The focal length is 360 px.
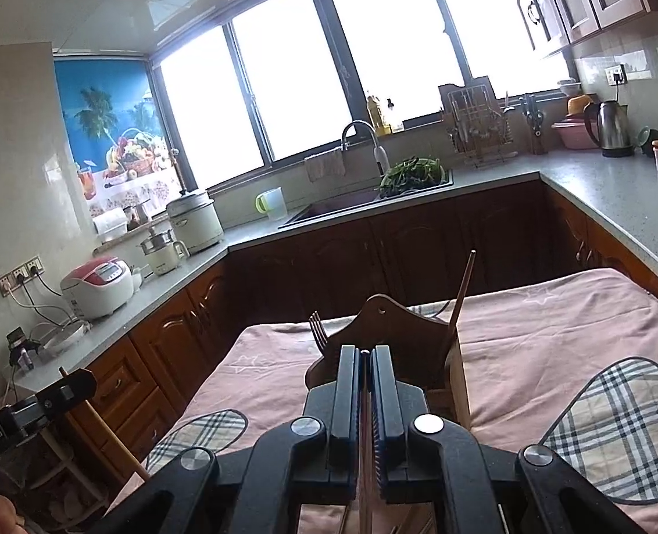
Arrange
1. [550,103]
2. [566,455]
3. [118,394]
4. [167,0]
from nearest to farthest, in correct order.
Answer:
[566,455] → [118,394] → [550,103] → [167,0]

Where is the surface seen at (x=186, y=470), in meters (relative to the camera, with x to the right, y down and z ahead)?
(-0.032, 0.044, 0.064)

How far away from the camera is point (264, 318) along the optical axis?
177.6 cm

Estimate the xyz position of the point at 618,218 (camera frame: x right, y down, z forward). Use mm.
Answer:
(605, -102, 566)

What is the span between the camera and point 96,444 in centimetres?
84.8

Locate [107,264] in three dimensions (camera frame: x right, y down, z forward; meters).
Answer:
(-0.903, -0.009, 1.253)

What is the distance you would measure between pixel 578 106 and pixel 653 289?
1286 millimetres

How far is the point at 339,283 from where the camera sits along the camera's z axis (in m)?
1.575

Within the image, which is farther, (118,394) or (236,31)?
(236,31)

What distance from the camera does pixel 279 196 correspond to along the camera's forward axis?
75.09 inches

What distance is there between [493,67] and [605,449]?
2.002 m

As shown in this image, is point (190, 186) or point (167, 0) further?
point (190, 186)

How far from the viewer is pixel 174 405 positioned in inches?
47.48

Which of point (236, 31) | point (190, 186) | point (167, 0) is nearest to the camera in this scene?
point (167, 0)

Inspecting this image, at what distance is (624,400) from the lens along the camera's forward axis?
0.274m

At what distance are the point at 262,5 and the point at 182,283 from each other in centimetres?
182.3

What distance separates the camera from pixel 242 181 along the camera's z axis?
2206mm

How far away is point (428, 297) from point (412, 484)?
147.1 cm

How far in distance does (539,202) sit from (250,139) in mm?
1796

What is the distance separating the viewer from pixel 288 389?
0.558 meters

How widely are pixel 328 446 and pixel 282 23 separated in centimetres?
240.7

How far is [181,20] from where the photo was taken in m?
1.857
